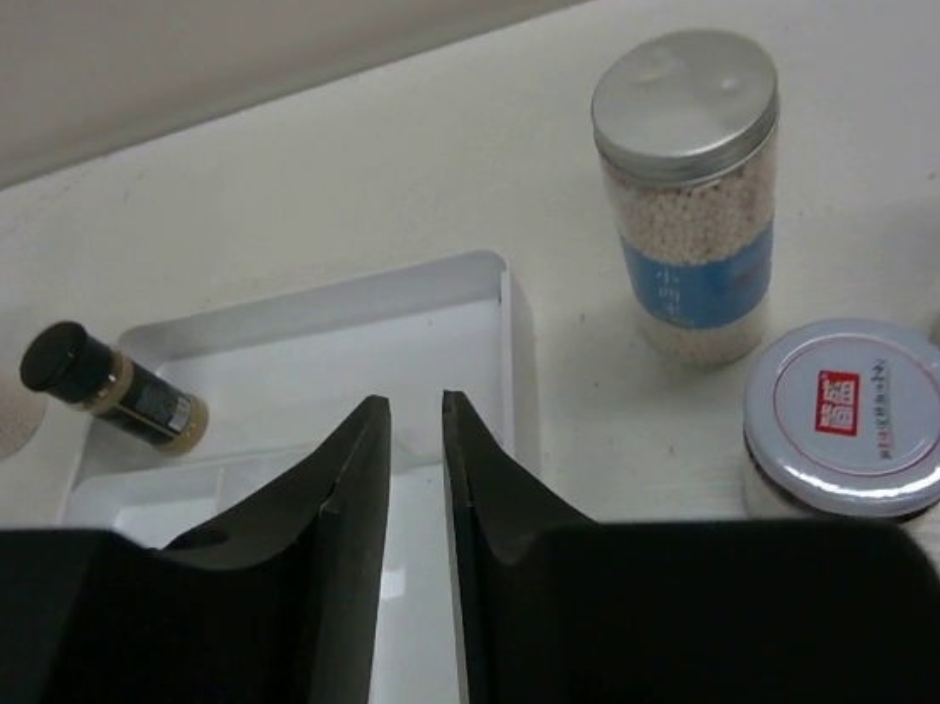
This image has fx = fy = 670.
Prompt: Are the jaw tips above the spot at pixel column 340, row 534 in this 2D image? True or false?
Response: True.

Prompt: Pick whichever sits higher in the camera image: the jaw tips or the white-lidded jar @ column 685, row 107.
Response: The white-lidded jar @ column 685, row 107.

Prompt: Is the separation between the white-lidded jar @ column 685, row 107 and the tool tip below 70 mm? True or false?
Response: False.

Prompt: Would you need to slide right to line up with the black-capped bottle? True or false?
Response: False.

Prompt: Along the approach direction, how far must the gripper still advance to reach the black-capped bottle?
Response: ~119 mm.

